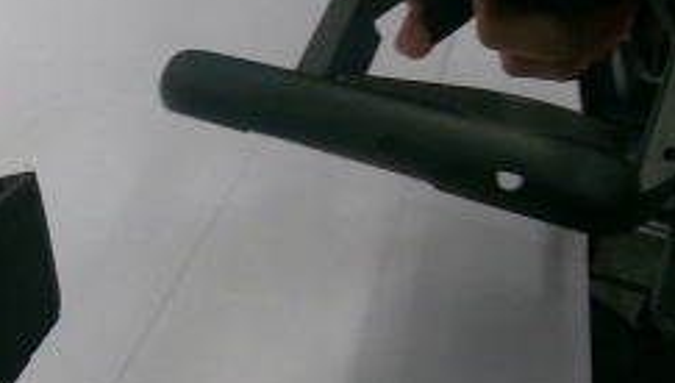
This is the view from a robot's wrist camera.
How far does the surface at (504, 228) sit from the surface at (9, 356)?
roughly 30.9 cm
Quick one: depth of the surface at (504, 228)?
roughly 35.1 cm
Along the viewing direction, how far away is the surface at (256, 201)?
roughly 33.2 cm
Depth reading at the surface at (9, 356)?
roughly 7.4 cm
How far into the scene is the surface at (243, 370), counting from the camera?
roughly 25.6 cm
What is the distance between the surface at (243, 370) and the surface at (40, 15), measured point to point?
roughly 31.4 cm
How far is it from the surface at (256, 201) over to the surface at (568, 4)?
roughly 18.2 cm
